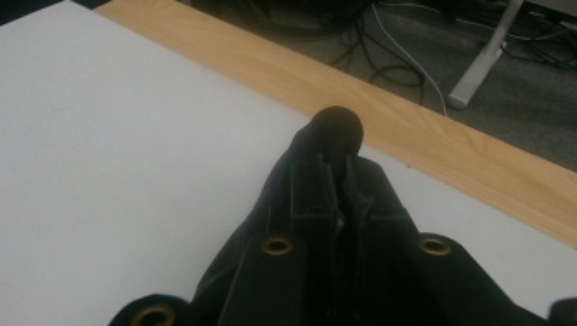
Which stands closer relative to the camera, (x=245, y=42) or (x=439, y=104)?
(x=245, y=42)

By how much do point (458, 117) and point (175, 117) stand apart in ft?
3.86

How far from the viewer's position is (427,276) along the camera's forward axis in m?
0.06

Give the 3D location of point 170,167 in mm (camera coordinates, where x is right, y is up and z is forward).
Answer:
(-83, -3, 268)

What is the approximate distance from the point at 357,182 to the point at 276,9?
144.0cm

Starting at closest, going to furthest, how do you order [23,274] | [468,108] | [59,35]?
[23,274] → [59,35] → [468,108]

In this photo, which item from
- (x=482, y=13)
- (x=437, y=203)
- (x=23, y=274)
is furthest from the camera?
(x=482, y=13)

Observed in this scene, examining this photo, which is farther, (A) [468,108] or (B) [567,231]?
(A) [468,108]

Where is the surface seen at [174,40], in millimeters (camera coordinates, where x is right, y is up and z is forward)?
(-122, 130, 405)

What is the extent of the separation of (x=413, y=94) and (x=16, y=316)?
1.32 metres

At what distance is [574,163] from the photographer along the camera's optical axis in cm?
115.3

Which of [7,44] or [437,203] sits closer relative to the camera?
[437,203]

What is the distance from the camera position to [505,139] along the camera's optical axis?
120.5cm

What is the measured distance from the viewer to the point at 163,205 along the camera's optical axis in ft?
0.81

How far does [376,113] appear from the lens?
13.57 inches

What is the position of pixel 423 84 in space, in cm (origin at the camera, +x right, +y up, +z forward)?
(49.7, 28.9, 137.4)

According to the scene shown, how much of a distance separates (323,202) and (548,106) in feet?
5.11

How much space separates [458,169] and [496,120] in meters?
1.12

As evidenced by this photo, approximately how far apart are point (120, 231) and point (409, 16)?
1.72 meters

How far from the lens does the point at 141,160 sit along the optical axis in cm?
27.1

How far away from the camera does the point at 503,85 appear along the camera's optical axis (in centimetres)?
138.3

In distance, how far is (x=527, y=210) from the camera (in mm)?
283

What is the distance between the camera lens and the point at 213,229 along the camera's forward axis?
0.24 metres
